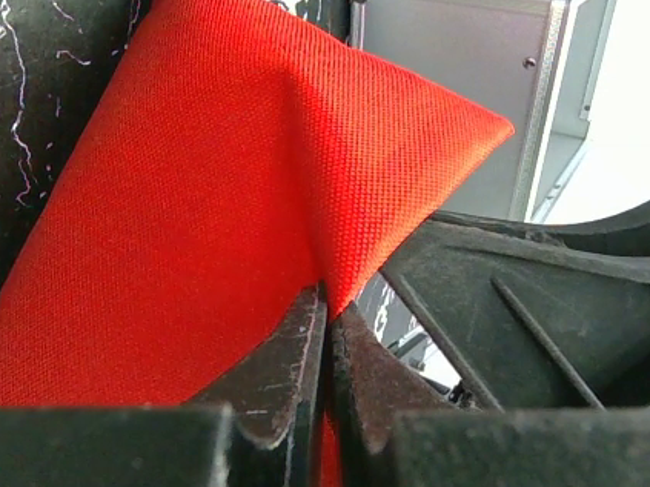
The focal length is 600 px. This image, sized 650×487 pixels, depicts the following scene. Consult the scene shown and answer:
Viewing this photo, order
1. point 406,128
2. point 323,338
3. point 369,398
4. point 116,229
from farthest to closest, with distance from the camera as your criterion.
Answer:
point 116,229 → point 406,128 → point 323,338 → point 369,398

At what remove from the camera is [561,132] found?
0.531 metres

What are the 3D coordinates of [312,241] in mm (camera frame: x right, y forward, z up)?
(-3, 147, 0)

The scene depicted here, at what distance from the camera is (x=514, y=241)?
15.9 centimetres

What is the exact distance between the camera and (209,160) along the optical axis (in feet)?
0.562

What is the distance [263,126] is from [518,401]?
4.06 inches

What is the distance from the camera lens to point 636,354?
6.50 inches

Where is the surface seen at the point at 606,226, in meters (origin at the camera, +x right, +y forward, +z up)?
(0.097, 0.204, 0.006)

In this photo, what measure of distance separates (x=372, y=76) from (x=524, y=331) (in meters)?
0.081

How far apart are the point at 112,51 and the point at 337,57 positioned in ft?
0.290

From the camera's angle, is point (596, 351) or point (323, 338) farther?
point (596, 351)

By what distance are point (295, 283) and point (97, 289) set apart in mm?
65

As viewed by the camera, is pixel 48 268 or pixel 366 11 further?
pixel 366 11

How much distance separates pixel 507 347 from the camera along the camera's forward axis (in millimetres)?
164

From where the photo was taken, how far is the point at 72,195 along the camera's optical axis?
18.6 centimetres

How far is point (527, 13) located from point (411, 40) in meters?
0.064

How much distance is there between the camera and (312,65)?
16.3 centimetres

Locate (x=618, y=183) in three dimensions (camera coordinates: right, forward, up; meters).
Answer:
(0.356, 0.719, 0.073)

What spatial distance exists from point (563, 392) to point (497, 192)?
181 mm

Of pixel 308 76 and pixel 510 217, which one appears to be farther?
pixel 510 217

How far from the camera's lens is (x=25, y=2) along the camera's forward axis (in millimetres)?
175

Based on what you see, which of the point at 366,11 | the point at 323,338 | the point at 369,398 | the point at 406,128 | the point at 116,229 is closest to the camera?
the point at 369,398

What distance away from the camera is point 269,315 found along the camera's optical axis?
6.20 inches
